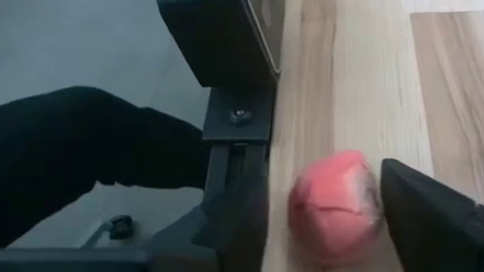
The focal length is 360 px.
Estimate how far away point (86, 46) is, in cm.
116.4
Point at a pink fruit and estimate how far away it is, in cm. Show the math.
Position in the image: (336, 215)
Edge pixels: (323, 159), (344, 264)
Apparent span = √((344 - 323)² + (264 - 159)²) = 107 px
Physical span ≈ 3.0 cm
Distance from the camera = focal length · physical span / apparent span = 360 · 3.0 / 107 = 10.1 cm
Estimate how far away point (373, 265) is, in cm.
10.5
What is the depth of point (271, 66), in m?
0.120
